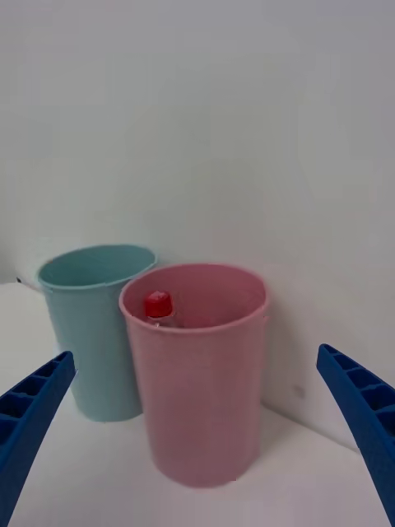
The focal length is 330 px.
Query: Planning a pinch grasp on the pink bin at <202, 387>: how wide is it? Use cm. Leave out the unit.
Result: 13.9
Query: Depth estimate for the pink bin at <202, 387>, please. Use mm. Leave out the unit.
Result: 313
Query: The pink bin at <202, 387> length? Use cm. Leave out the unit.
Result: 26.3
